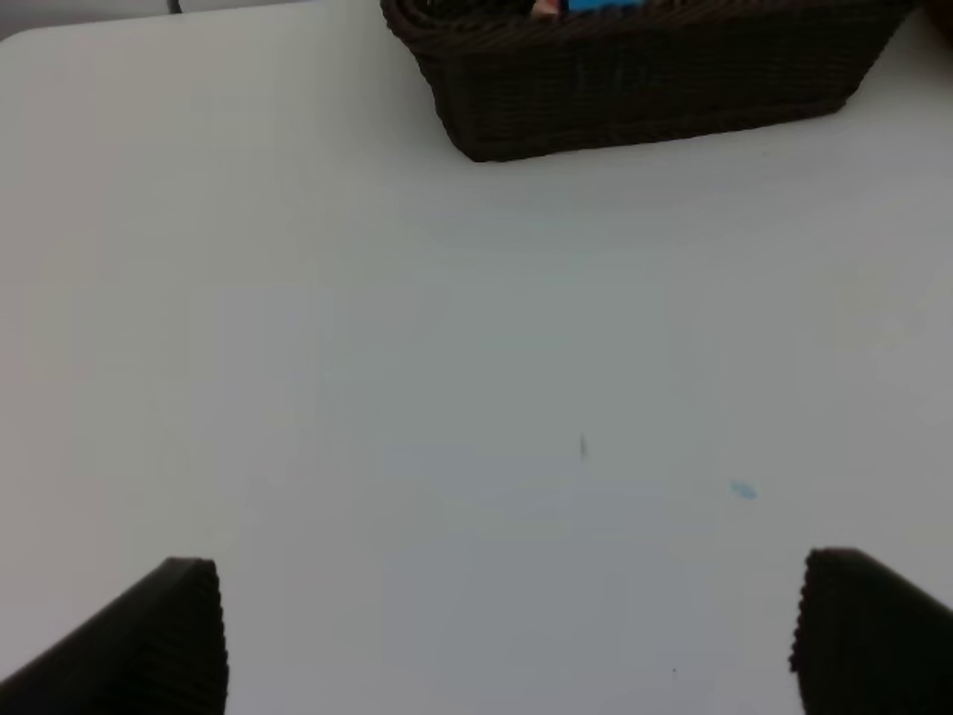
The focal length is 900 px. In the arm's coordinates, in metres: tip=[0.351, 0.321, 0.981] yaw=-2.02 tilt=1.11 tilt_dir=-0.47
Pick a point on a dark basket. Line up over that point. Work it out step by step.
Dark basket: pixel (642, 81)
Where the gripper would land: below the picture
Error right in the picture ~ 0.084 m
Error up in the picture ~ 0.344 m
Picture right, in the arm's axes = (cos(yaw), sin(yaw)) = (cos(-2.02), sin(-2.02)) = (-0.434, -0.901)
Picture up, in the arm's axes = (-sin(yaw), cos(yaw)) = (0.901, -0.434)
Move = error right * picture right + error up * picture up = 0.084 * (-0.434, -0.901) + 0.344 * (0.901, -0.434) = (0.273, -0.225) m
Target = tip + move = (0.351, 0.321) + (0.273, -0.225) = (0.624, 0.096) m
Distance to move = sqrt(0.273**2 + (-0.225)**2) = 0.354 m
Already lined up (within 0.02 m)? 0.354 >= 0.02, so no
